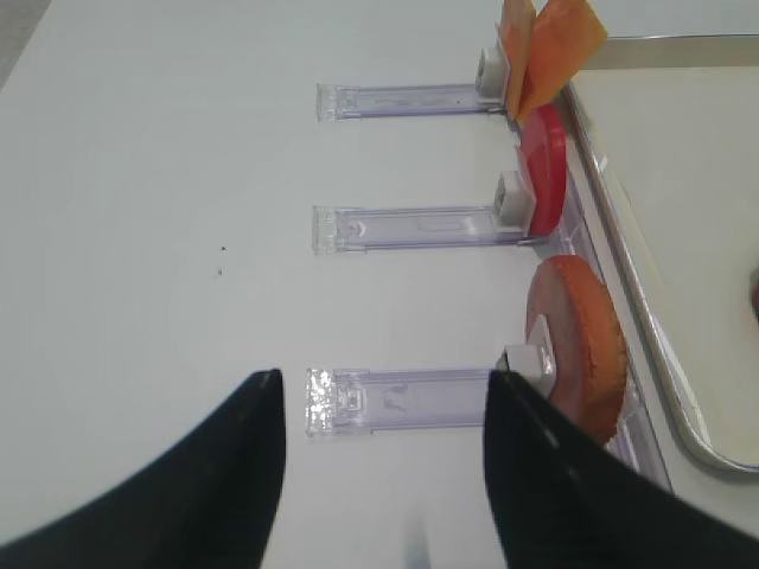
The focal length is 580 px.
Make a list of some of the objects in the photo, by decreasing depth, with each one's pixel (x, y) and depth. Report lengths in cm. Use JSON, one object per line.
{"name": "clear plastic rail", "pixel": [333, 102], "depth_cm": 49.4}
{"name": "beige metal-rimmed tray", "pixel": [667, 128], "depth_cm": 46.6}
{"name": "orange plastic piece", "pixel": [518, 17], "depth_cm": 42.7}
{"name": "orange plastic piece", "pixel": [566, 33], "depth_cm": 42.5}
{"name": "clear plastic rail", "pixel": [335, 229], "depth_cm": 41.0}
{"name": "red object", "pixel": [543, 136], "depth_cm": 35.5}
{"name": "clear plastic rail", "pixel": [339, 402], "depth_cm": 33.4}
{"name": "brown round disc", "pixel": [588, 343], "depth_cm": 25.0}

